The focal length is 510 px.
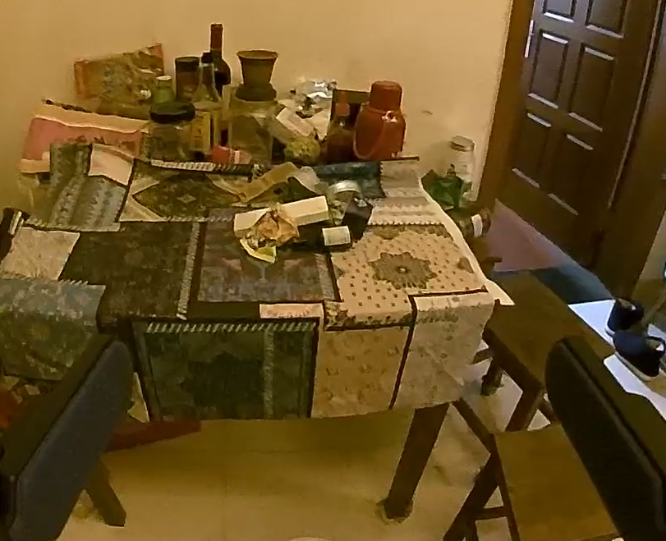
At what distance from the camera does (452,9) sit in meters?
1.137

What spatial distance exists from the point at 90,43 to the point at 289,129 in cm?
55.7

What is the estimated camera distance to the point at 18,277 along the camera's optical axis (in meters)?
0.638

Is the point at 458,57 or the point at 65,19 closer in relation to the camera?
the point at 65,19

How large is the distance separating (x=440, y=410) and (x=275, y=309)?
0.387 m

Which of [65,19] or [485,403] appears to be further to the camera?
[485,403]

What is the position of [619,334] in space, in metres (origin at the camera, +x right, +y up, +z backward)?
(1.036, -0.265, -1.625)

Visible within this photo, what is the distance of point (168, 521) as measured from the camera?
1033 millimetres

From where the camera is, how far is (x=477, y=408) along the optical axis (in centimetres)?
140.1

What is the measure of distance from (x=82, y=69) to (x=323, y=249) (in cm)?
79.4

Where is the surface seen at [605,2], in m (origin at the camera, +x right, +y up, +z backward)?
(1.106, 1.038, -1.598)

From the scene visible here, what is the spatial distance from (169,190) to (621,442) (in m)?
0.894

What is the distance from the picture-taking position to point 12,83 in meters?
1.047

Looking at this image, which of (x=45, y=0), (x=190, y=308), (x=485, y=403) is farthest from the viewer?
(x=485, y=403)

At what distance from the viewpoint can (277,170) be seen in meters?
0.922

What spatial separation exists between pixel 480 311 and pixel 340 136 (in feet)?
1.597

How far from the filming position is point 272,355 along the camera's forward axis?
681mm

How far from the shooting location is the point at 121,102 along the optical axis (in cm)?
109.0

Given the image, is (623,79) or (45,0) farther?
(623,79)

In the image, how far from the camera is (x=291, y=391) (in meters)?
0.729

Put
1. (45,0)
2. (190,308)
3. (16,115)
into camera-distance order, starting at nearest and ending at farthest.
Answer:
(190,308) → (45,0) → (16,115)

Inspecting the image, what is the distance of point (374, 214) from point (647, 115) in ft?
4.595

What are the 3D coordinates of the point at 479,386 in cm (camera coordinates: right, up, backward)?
(43.8, -36.0, -146.5)
